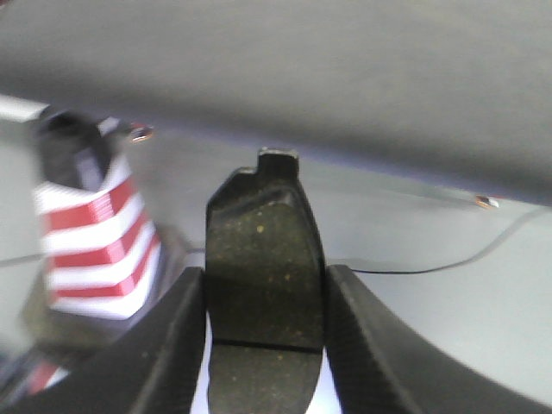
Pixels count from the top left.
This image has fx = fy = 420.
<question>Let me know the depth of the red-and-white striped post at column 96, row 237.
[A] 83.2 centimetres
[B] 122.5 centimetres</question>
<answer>[A] 83.2 centimetres</answer>
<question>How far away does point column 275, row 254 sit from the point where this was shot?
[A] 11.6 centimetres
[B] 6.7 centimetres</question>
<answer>[A] 11.6 centimetres</answer>
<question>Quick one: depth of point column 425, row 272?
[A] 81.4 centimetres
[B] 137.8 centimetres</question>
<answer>[B] 137.8 centimetres</answer>
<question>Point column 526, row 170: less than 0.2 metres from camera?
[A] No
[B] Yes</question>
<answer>[A] No</answer>
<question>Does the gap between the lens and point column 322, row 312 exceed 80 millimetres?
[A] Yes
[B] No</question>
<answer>[A] Yes</answer>
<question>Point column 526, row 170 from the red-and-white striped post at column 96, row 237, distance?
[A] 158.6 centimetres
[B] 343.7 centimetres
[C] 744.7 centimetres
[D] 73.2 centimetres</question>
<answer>[D] 73.2 centimetres</answer>
